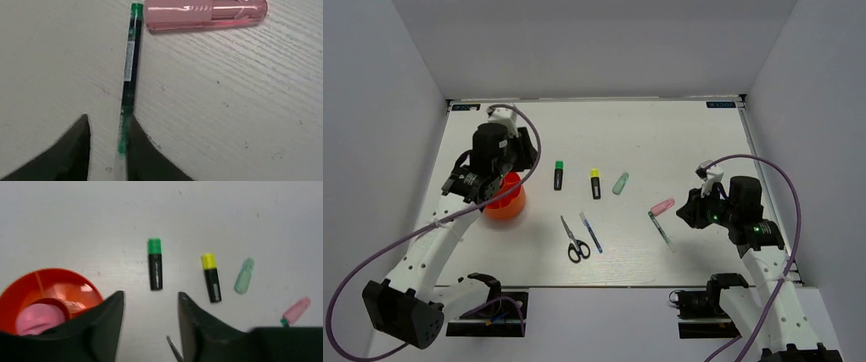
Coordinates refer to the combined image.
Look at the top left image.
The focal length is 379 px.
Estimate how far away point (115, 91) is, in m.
0.29
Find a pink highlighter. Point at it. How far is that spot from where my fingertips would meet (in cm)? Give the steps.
Where the fingertips would meet: pixel (108, 123), depth ~ 14.9 cm
Pink highlighter: pixel (204, 11), depth ~ 26.4 cm
Ahead = object depth - fingertip depth = 26.4 - 14.9 = 11.5 cm
Right of the fingertips ~ 6.2 cm
Down from the fingertips ~ -6.6 cm
Total distance = sqrt(ahead**2 + right**2 + down**2) = sqrt(11.5**2 + 6.2**2 + (-6.6)**2) = 14.6 cm
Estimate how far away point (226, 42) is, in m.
0.27
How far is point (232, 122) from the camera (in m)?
0.27
